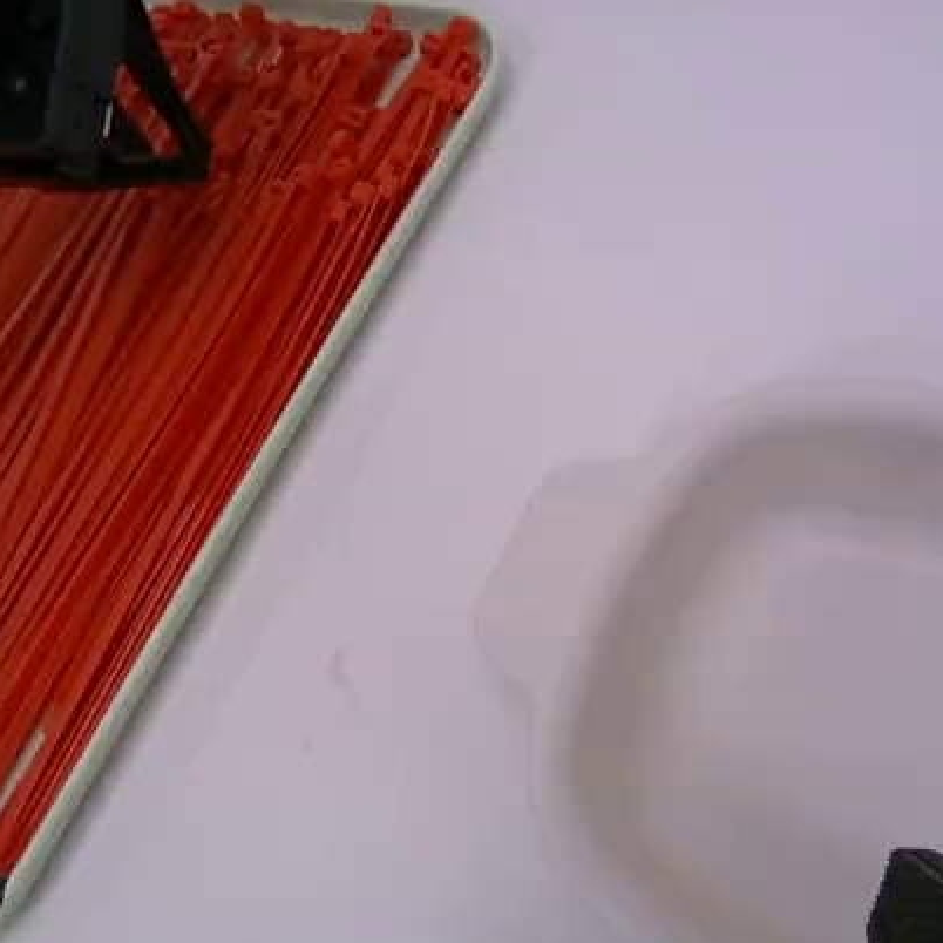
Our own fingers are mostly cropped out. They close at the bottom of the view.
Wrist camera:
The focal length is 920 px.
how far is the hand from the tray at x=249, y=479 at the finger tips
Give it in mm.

approx. 214 mm

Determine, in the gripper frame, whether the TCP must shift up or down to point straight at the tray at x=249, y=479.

down

